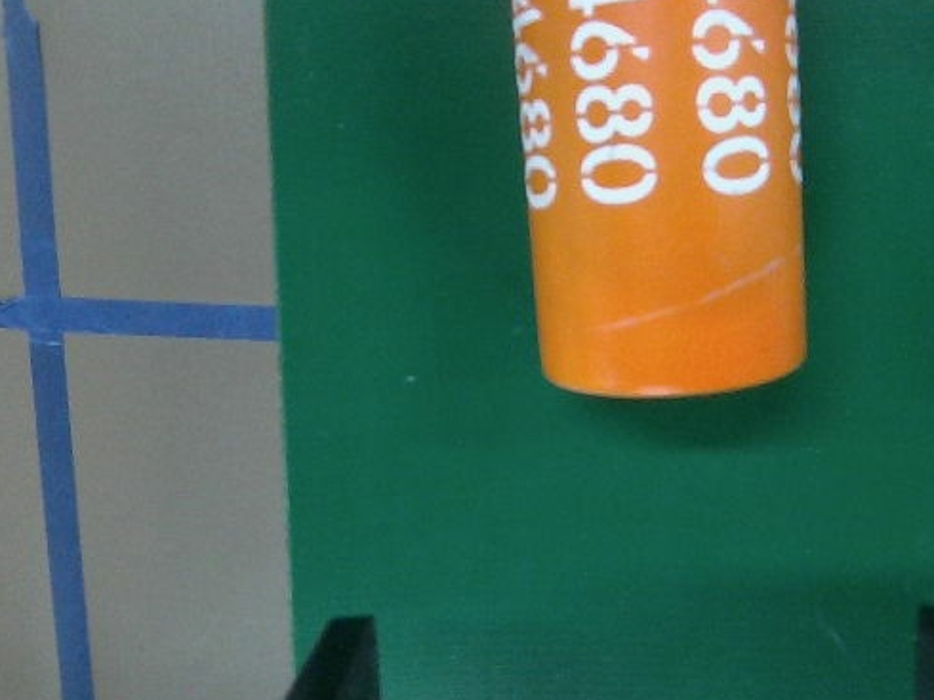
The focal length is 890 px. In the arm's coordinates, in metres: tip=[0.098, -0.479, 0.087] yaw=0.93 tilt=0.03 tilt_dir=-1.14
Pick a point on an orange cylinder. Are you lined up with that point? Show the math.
Orange cylinder: at (658, 140)
Going straight down, the gripper lands at: (634, 577)
Gap right in the image ≈ 0.003 m
Gap up in the image ≈ 0.087 m
Image right, in the arm's axes = (cos(yaw), sin(yaw)) = (cos(0.93), sin(0.93)) = (0.598, 0.802)
Image up, in the arm's axes = (-sin(yaw), cos(yaw)) = (-0.802, 0.598)
Move = gap right × image right + gap up × image up = 0.003 × (0.598, 0.802) + 0.087 × (-0.802, 0.598) = (-0.068, 0.054) m
Target = tip + move = (0.098, -0.479) + (-0.068, 0.054) = (0.030, -0.425) m
Length of the move = √((-0.068)² + 0.054²) = 0.087 m
Lined up (within 0.02 m)? 0.087 ≥ 0.02, so no
